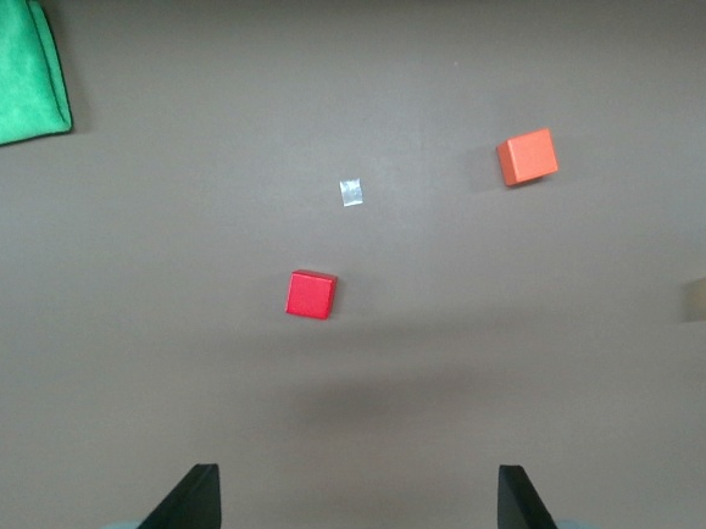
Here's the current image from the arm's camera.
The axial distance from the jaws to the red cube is 0.383 m.
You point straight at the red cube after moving 0.081 m left and 0.031 m up.
